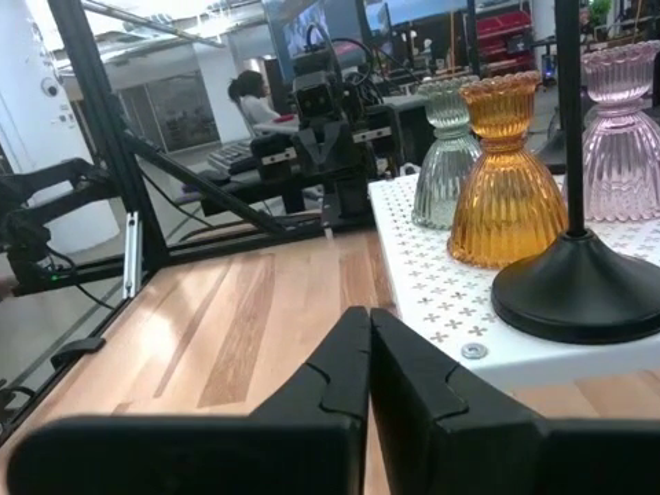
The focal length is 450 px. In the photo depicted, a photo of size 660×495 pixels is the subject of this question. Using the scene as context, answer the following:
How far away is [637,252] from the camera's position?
0.22 metres

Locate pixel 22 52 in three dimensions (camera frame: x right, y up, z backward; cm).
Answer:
(-242.6, 153.5, -352.1)

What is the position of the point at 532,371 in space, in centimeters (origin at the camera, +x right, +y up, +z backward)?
(7.4, -4.5, -16.3)

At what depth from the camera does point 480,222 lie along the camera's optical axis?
0.24m

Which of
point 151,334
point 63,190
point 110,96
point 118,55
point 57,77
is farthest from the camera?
point 118,55

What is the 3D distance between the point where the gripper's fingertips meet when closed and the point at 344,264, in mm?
522

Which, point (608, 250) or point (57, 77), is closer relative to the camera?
point (608, 250)

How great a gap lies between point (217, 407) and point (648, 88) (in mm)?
386

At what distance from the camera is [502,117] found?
0.23 metres

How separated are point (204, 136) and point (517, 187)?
4774 mm

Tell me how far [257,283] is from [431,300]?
0.44m

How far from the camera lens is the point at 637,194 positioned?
25.0 cm

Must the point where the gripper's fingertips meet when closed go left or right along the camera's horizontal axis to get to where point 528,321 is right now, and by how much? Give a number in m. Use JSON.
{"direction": "right", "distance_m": 0.067}

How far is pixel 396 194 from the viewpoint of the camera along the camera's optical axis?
0.40 meters

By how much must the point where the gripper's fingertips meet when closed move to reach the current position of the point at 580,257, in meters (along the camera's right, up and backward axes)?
(0.090, 0.016, -0.069)

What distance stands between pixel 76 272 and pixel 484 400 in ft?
2.90

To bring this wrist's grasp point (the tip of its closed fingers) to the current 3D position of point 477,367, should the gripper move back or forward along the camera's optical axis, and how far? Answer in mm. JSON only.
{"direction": "forward", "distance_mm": 55}

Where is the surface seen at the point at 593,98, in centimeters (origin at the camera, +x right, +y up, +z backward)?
(15.5, 8.8, -26.5)

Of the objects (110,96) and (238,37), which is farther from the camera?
(238,37)

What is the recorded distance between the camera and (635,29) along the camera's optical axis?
4.05 metres

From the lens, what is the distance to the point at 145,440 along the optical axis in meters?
0.04

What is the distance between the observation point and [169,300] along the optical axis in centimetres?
64.4

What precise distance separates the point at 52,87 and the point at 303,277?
4020 mm

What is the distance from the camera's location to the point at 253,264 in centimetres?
70.7

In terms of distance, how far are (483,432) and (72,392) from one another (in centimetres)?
52.4

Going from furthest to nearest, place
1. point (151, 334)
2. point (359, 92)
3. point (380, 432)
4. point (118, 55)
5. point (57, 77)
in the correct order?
point (118, 55) > point (57, 77) > point (359, 92) > point (151, 334) > point (380, 432)

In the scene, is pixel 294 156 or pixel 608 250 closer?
pixel 608 250
